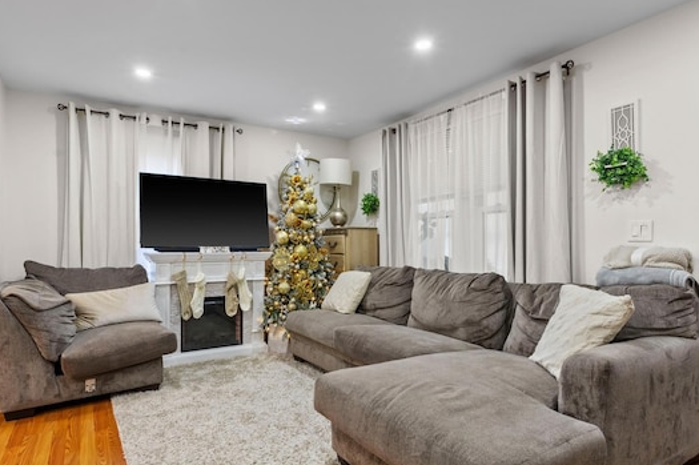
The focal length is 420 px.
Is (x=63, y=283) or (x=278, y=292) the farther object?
(x=278, y=292)

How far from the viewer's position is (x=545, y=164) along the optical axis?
3146mm

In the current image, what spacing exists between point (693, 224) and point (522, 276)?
3.62 ft

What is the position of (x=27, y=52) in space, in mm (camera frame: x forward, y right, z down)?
(3006, -2291, -1275)

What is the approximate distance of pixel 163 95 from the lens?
3872 millimetres

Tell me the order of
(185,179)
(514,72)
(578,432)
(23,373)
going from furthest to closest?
(185,179), (514,72), (23,373), (578,432)

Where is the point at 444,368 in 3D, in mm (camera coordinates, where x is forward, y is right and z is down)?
(2032, 456, 658)

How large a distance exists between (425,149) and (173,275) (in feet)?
8.99

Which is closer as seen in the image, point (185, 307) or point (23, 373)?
point (23, 373)

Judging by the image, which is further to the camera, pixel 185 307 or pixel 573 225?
pixel 185 307

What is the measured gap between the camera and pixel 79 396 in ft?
9.36

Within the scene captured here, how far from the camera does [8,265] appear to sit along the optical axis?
144 inches

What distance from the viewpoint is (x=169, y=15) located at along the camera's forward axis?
2.55 meters

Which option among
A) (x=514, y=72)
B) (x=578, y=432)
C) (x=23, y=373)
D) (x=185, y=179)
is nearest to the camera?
(x=578, y=432)

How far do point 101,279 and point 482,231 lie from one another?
3.33 m

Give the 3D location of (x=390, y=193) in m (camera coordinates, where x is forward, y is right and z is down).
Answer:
(4.66, 0.45, -0.42)

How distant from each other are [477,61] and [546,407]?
255 cm

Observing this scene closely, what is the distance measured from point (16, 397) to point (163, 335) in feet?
3.05

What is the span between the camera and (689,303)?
2.11 m

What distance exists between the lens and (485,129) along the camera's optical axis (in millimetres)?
3632

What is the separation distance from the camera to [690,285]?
223cm

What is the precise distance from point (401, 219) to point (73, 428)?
3281 mm

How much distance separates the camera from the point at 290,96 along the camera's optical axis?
12.9 ft
